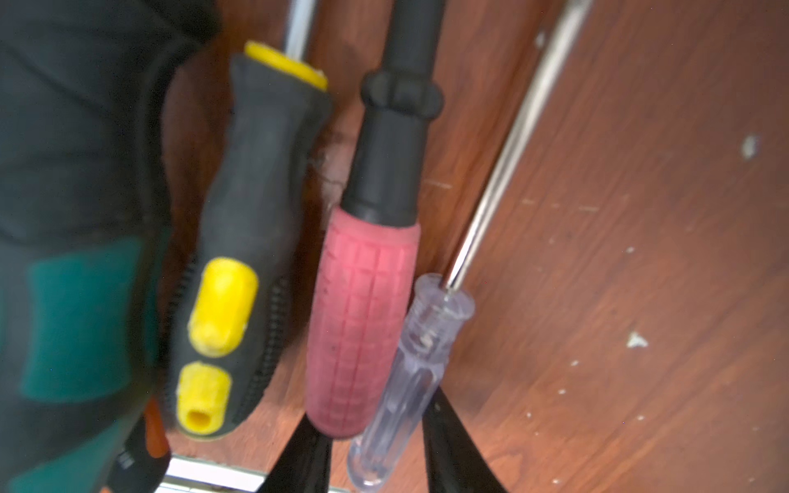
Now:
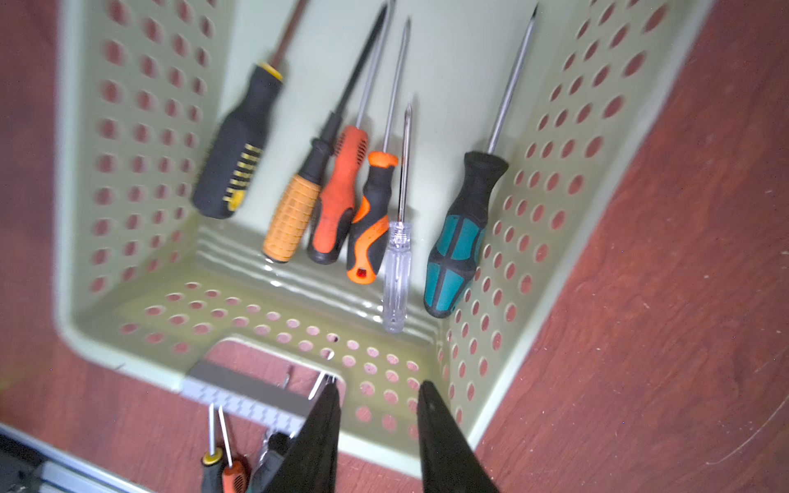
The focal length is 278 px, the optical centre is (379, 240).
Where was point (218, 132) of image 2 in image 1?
out of view
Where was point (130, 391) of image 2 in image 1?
out of view
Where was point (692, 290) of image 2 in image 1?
out of view
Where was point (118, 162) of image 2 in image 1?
out of view
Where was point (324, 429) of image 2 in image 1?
on the gripper
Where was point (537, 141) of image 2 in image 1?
out of view
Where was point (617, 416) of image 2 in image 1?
out of view
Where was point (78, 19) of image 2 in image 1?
out of view
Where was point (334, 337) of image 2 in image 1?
out of view
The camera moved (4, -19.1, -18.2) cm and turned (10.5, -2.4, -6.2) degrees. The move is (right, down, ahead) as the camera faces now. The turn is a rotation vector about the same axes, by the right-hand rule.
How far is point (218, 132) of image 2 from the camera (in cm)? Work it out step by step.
Same point in image 1: out of view, so can't triangulate
Depth by eye ≈ 16.6 cm
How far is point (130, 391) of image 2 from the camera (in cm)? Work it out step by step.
Same point in image 1: out of view, so can't triangulate
Depth by eye ≈ 24.9 cm
